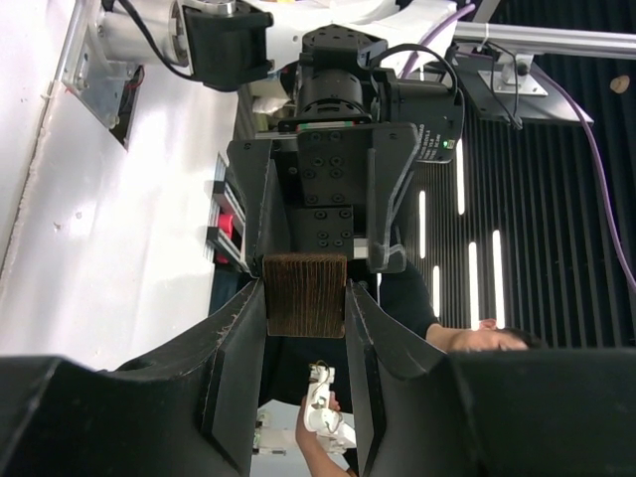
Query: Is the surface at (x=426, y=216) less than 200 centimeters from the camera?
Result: Nope
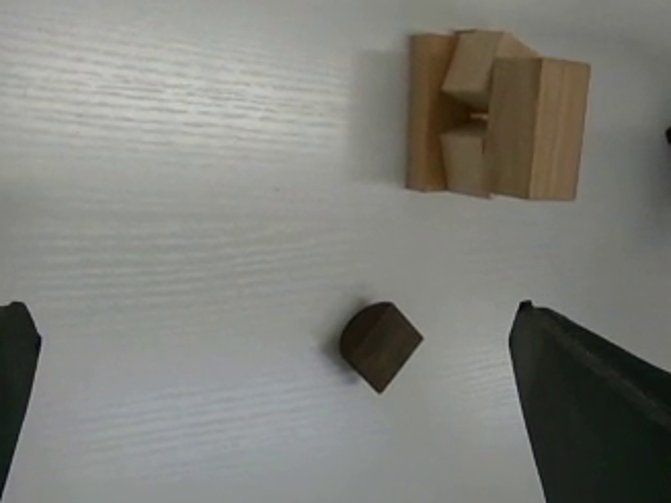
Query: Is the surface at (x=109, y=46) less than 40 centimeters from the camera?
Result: Yep
